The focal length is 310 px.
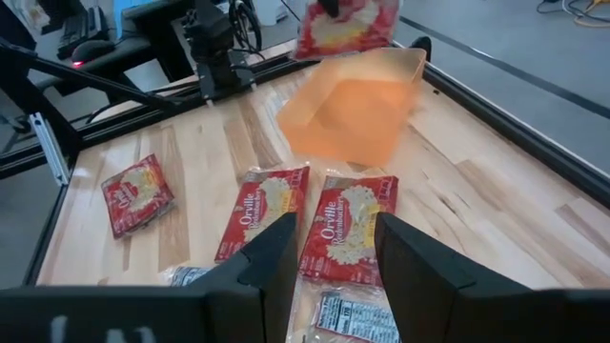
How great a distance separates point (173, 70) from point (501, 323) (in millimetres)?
1138

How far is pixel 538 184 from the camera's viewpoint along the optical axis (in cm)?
39.6

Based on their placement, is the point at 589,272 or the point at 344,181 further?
the point at 344,181

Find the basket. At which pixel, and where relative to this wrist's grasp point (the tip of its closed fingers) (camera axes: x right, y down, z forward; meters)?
(363, 109), offset (0.087, -0.139, 0.463)

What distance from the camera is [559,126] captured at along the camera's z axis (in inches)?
67.59

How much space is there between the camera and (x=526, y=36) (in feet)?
7.91

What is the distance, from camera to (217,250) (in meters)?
0.40

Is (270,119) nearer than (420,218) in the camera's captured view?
No

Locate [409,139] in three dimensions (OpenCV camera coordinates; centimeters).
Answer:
(15.9, -5.7, 49.8)

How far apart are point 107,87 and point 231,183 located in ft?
1.16

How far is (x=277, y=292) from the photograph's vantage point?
72 mm

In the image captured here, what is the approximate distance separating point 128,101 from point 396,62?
0.64 m

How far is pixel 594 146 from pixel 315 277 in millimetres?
1922

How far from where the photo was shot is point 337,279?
345mm

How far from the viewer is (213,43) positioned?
62.7 cm

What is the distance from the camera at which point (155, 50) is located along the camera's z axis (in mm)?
950

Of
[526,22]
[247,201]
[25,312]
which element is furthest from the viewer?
[526,22]

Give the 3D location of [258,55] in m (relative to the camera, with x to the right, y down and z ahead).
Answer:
(-0.134, -0.309, 0.805)
